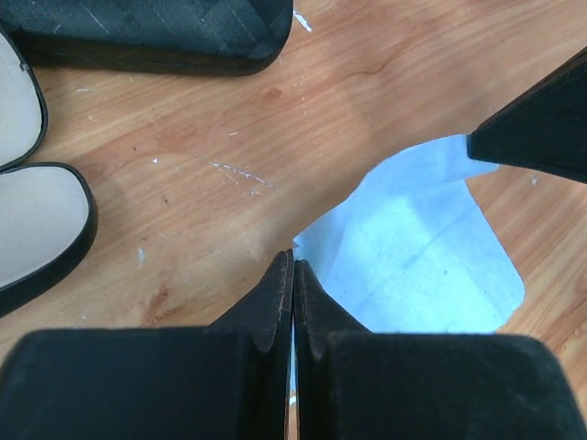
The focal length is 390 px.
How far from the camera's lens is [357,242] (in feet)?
0.618

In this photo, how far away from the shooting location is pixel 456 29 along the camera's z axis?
9.02 inches

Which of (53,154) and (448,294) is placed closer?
(53,154)

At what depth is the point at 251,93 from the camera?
183mm

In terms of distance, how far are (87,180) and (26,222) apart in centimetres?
2.8

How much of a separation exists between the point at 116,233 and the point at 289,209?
0.245 feet

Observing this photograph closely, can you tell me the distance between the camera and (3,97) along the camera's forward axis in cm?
13.2

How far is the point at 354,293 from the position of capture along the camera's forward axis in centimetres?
18.6

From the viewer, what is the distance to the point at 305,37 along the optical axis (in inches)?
7.71

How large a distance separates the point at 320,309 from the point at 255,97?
12.3cm

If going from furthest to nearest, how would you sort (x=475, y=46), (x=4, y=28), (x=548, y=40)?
1. (x=548, y=40)
2. (x=475, y=46)
3. (x=4, y=28)

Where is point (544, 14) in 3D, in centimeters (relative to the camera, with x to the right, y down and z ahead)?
(16.9, -13.8, 25.6)

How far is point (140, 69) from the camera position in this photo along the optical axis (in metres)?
0.160

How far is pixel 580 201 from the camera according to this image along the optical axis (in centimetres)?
24.3

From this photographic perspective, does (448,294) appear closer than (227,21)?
No

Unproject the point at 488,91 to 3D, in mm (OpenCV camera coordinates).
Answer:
(117, -77, 230)

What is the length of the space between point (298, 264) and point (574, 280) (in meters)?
0.197

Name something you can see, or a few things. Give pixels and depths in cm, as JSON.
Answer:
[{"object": "blue cloth", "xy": [418, 255], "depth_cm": 20.0}]
